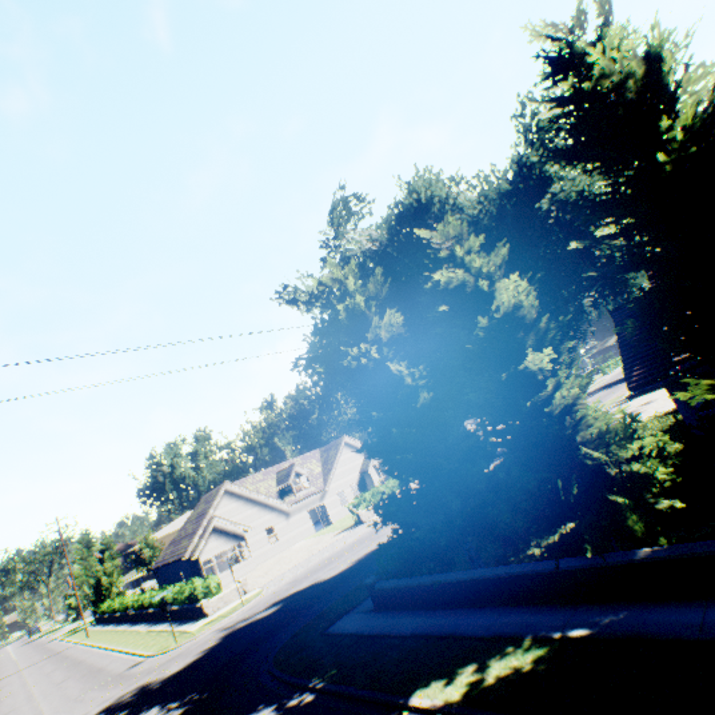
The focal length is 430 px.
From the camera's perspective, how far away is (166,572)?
125ft

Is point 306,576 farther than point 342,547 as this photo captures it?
No

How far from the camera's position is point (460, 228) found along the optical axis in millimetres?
11178

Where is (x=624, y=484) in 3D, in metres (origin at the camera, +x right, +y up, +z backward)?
(5.87, -2.82, -9.63)

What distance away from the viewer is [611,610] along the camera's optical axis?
8.10m

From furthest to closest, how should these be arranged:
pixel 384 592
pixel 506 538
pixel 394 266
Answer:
pixel 394 266
pixel 384 592
pixel 506 538

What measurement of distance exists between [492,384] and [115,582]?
60749mm

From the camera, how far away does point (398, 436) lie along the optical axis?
12983 mm

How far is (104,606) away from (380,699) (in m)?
54.4

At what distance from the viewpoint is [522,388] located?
10500 mm

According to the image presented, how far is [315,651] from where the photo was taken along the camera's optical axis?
12248mm

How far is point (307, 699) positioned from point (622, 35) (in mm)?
15835

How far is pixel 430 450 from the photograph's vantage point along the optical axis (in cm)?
1282

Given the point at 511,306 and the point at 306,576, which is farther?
the point at 306,576

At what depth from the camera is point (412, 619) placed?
11.5 meters

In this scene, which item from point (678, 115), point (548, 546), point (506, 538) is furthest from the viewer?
point (506, 538)

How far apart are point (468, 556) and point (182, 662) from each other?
13804mm

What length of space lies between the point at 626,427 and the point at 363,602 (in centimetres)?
1049

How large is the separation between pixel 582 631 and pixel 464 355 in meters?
5.93

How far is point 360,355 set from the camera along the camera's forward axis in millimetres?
13368

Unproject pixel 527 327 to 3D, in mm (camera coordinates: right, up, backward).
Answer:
(4075, 711, -10468)

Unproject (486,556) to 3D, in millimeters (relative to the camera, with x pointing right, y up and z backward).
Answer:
(4177, -6528, -14079)

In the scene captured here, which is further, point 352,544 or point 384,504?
point 352,544
